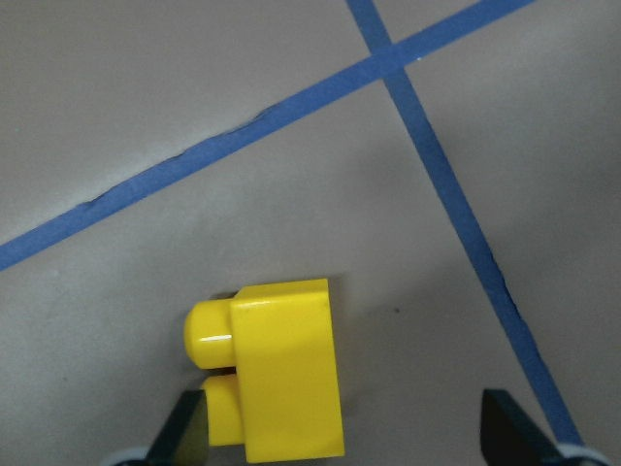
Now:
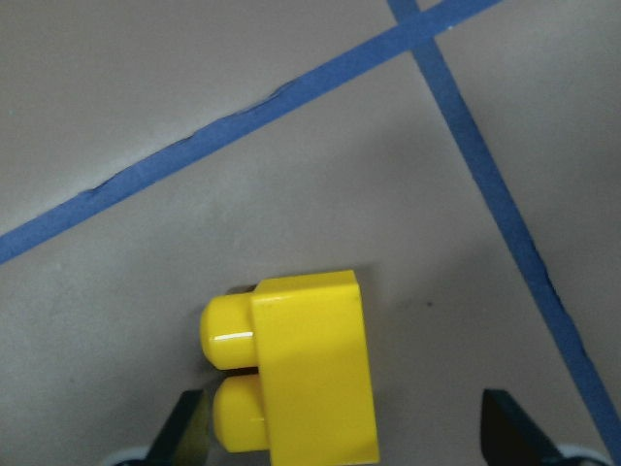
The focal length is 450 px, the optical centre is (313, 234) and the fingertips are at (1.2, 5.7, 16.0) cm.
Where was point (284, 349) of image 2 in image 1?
[260, 350]
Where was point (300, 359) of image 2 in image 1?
[274, 359]
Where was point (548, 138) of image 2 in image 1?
[507, 159]
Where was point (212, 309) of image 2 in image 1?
[196, 313]
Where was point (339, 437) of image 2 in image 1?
[308, 432]
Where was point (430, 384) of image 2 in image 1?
[397, 385]
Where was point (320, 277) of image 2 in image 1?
[295, 284]
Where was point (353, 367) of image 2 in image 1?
[322, 367]
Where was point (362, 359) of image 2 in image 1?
[330, 360]
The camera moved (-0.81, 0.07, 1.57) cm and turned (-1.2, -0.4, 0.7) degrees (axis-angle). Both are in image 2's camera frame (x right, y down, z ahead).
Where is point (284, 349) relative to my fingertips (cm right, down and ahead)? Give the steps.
Same point in image 1: (260, 350)
Lens distortion: small
Without the rotation = (260, 350) rotated by (1.2, 0.4, -0.7) degrees = (265, 341)
Shift in x = 265 - 284 = -19 px
Pixels from centre = 265 - 313 = -48 px
Depth = (focal length × move right - pixels from centre × move ahead) / shift = (450 × (-0.81) - (-48) × 1.57) / (-19) = (-364.5 - (-75.36)) / (-19) = -289.14 / (-19) = 15.2 cm
Right of the camera = (x - centre x) × depth / focal length = (284 - 313) × 15.2 / 450 = -1.0 cm
Down from the camera = (y - centre y) × depth / focal length = (349 - 234) × 15.2 / 450 = 3.9 cm
Offset = (right, down, depth) - fingertips = (-1.0, 3.9, 15.2) - (1.2, 5.7, 16.0) = (-2.2, -1.8, -0.8) cm
Between the fingers? no
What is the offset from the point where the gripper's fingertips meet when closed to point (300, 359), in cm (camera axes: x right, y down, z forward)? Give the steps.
Same point in image 1: (274, 359)
Lens distortion: small
Without the rotation = (274, 359) rotated by (1.2, 0.4, -0.7) degrees = (279, 349)
Shift in x = 279 - 300 = -21 px
Pixels from centre = 279 - 313 = -34 px
Depth = (focal length × move right - pixels from centre × move ahead) / shift = (450 × (-0.81) - (-34) × 1.57) / (-21) = (-364.5 - (-53.38)) / (-21) = -311.12 / (-21) = 14.8 cm
Right of the camera = (x - centre x) × depth / focal length = (300 - 313) × 14.8 / 450 = -0.4 cm
Down from the camera = (y - centre y) × depth / focal length = (359 - 234) × 14.8 / 450 = 4.1 cm
Offset = (right, down, depth) - fingertips = (-0.4, 4.1, 14.8) - (1.2, 5.7, 16.0) = (-1.6, -1.6, -1.2) cm
Between the fingers? no
